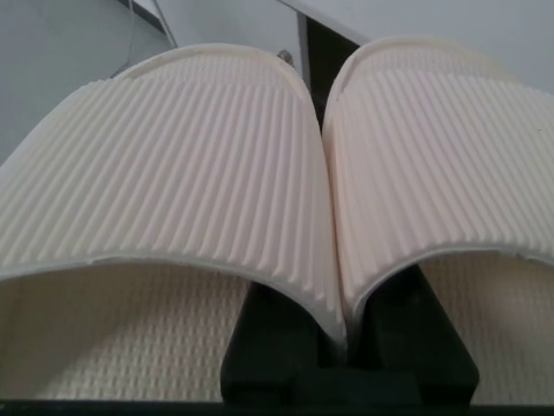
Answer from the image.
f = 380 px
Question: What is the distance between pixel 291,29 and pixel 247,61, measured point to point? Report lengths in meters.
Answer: Approximately 0.235 m

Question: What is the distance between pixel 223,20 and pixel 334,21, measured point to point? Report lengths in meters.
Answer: Approximately 0.167 m

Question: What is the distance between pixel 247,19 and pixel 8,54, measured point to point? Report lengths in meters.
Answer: Approximately 1.691 m

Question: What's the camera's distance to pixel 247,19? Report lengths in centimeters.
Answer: Approximately 40.0 cm

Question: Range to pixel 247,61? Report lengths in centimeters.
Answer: Approximately 15.5 cm

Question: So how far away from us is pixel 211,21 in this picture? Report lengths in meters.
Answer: Approximately 0.460 m

